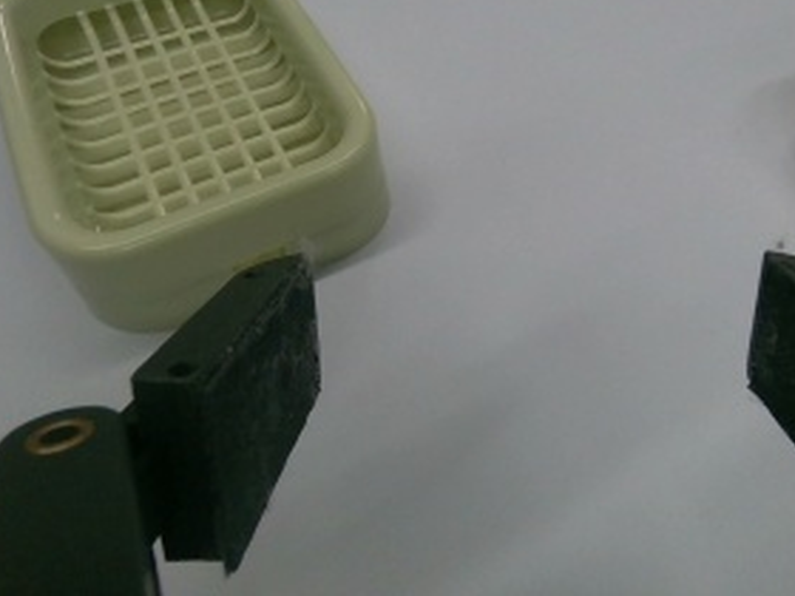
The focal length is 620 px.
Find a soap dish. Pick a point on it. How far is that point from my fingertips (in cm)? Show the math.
Where the fingertips would meet: pixel (524, 296), depth ≈ 11.4 cm
Soap dish: pixel (174, 114), depth ≈ 18.8 cm
Forward = object depth − fingertip depth = 18.8 − 11.4 = 7.4 cm
Right of the fingertips ≈ -10.0 cm
Down from the fingertips ≈ -5.1 cm
Total distance = √(forward² + right² + down²) = √(7.4² + (-10.0)² + (-5.1)²) = 13.4 cm
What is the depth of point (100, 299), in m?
0.149
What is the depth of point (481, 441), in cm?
14.9
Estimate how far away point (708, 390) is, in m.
0.159
